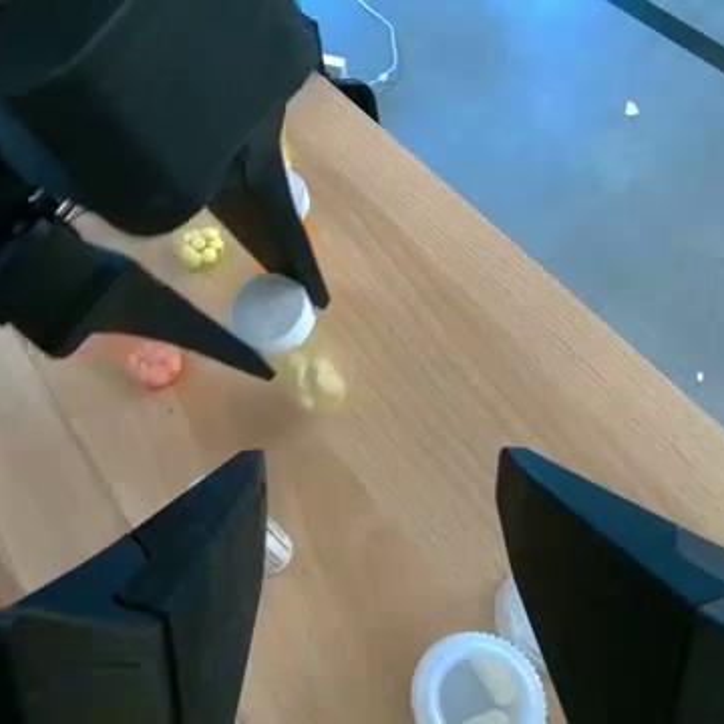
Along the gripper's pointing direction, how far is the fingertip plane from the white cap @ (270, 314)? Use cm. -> 10.4
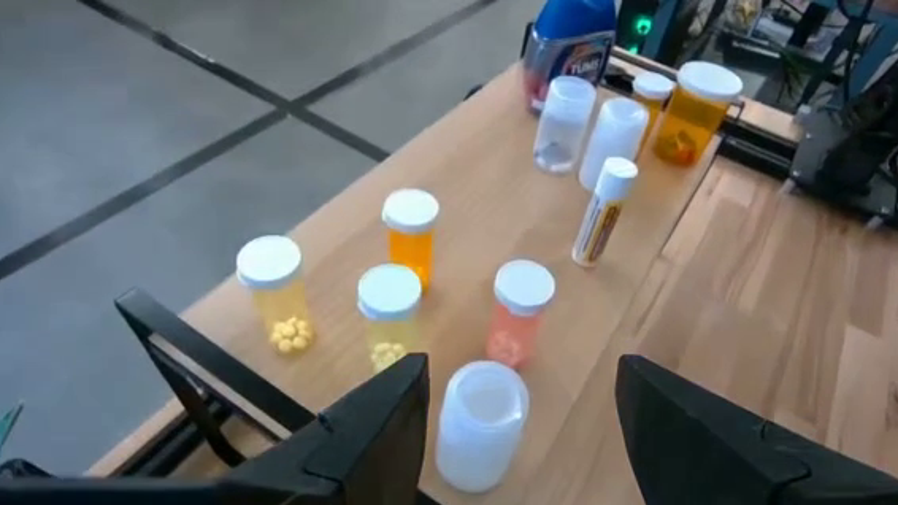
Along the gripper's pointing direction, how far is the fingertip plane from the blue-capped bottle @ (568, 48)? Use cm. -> 32.2
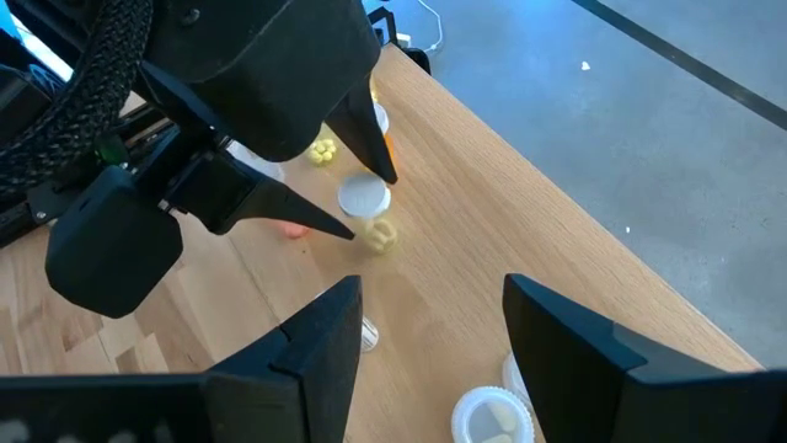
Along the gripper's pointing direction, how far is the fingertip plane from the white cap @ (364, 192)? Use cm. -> 10.1
